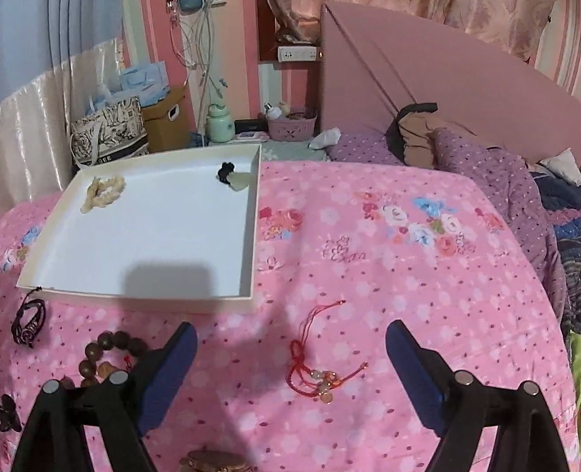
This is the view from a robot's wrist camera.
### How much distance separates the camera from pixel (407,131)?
about 34.5 inches

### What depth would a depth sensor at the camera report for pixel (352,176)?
about 14.4 inches

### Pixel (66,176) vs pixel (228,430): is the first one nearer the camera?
no

